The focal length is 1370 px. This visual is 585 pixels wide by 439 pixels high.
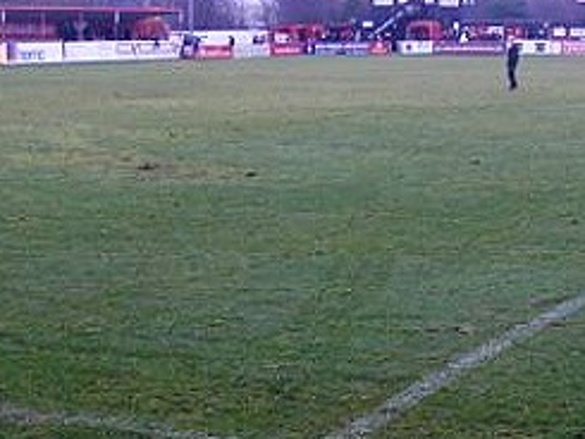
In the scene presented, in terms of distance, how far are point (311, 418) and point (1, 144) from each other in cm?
2039

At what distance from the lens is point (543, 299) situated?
12.7 meters

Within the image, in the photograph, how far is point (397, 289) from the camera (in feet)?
43.4

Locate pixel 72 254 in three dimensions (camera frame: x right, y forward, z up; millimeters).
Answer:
(-2418, 15082, -382)

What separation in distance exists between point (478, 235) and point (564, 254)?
1.57 meters

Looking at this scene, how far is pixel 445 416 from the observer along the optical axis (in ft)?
29.8

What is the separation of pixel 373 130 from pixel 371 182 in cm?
1014

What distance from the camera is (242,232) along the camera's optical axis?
1653 cm

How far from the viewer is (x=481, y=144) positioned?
28.1 m

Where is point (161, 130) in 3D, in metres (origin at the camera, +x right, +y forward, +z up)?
(-3.04, 31.84, 2.07)

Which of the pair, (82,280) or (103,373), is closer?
(103,373)

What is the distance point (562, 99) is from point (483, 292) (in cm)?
3140

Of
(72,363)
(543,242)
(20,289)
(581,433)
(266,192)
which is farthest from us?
(266,192)

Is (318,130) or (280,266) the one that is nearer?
(280,266)

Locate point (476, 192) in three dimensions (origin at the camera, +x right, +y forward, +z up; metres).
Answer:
(2.73, 20.43, 0.41)

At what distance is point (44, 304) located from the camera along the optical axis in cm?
1245

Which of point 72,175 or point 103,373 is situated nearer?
point 103,373

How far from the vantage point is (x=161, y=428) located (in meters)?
8.78

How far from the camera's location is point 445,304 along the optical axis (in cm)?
1256

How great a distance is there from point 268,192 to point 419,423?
11.7 m

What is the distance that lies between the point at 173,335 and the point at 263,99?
3299cm

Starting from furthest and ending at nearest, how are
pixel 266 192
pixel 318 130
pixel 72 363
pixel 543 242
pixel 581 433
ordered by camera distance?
pixel 318 130 → pixel 266 192 → pixel 543 242 → pixel 72 363 → pixel 581 433

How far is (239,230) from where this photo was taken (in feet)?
54.8
